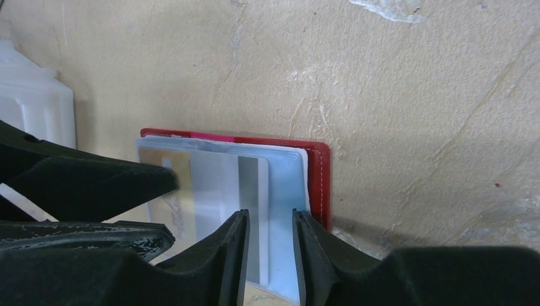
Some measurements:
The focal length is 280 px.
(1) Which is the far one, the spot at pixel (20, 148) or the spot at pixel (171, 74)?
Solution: spot at pixel (171, 74)
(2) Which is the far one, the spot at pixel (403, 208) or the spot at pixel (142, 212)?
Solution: spot at pixel (142, 212)
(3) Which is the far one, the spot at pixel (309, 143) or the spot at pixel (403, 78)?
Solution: spot at pixel (309, 143)
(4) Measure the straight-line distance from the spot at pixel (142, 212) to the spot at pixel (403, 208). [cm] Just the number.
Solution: 22.3
